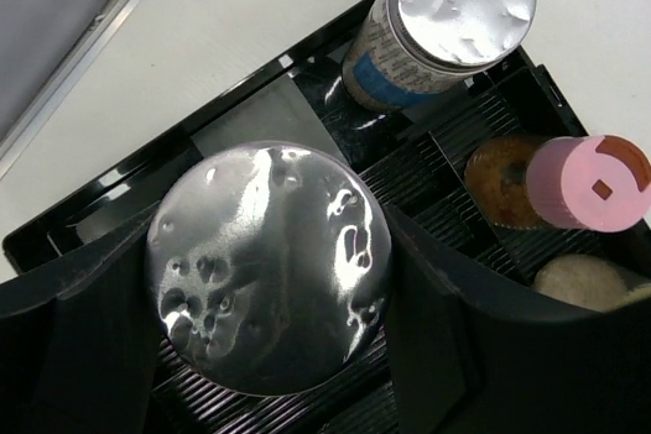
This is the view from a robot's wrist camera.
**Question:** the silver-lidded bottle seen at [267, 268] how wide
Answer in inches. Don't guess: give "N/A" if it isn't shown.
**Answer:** 2.2 inches.

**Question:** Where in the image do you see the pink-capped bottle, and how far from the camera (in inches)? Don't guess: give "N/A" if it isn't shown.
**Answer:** [590, 182], 9.0 inches

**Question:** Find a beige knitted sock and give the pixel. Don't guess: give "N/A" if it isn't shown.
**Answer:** N/A

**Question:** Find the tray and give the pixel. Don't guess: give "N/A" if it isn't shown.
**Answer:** [262, 123]

